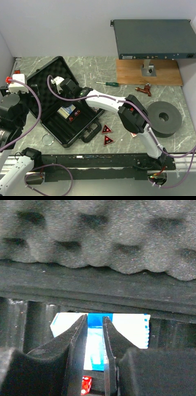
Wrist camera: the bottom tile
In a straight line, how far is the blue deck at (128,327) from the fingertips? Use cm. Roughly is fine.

about 3 centimeters

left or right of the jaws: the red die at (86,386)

left

